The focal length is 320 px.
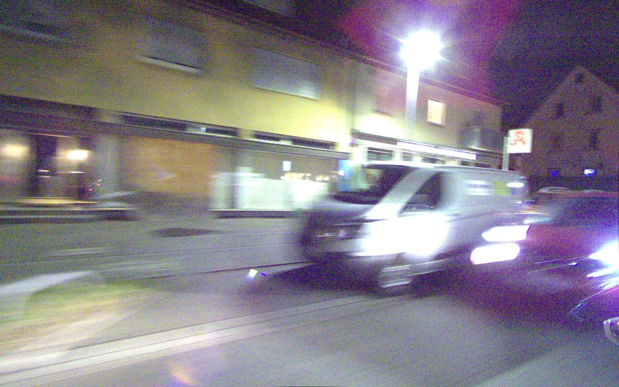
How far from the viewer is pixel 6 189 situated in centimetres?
958

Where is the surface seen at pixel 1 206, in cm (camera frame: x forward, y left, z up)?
(893, 874, -28)

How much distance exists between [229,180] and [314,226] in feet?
26.9

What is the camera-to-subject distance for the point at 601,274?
3.50m

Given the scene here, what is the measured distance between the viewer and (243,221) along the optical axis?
1047 cm

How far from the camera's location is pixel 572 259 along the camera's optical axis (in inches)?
149

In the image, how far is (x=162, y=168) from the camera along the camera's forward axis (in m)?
10.1

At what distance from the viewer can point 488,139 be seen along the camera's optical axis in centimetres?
1814

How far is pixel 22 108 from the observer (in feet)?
29.4

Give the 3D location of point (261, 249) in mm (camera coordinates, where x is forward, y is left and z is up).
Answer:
(6767, 1075, -1090)

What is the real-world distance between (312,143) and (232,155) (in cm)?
484

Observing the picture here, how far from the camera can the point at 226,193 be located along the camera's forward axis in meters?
12.1

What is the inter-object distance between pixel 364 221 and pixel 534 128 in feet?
115

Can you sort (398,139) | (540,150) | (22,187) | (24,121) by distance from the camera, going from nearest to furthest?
1. (24,121)
2. (22,187)
3. (398,139)
4. (540,150)

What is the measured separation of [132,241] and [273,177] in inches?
273

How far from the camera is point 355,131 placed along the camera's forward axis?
1438cm

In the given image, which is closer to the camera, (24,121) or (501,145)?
(24,121)

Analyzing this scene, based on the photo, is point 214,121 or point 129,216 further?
point 214,121

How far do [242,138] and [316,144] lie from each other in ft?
15.5

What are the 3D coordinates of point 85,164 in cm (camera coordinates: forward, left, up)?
(1621, 1157, 155)

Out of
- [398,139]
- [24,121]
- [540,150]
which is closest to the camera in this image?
[24,121]

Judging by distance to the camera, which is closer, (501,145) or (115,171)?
(115,171)

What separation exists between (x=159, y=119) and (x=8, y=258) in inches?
274
